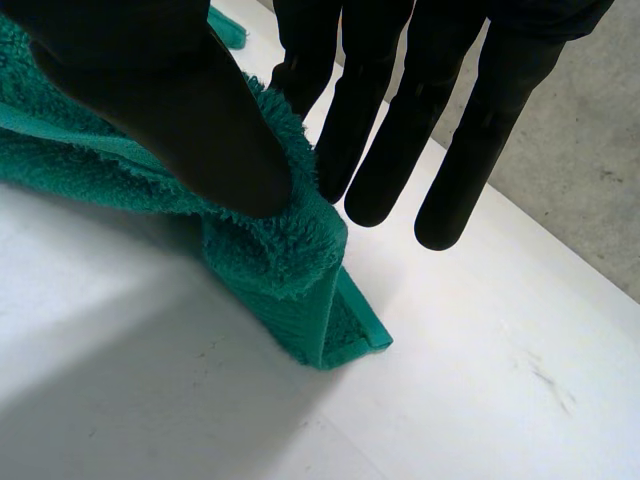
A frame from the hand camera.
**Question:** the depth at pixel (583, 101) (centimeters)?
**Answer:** Approximately 52.3 cm

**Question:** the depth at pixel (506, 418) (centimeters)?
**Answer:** Approximately 21.9 cm

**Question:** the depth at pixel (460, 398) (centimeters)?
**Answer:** Approximately 21.2 cm

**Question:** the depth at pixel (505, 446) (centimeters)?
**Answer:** Approximately 20.3 cm

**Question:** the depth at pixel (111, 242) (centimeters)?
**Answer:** Approximately 16.9 cm

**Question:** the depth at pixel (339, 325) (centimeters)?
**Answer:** Approximately 19.9 cm

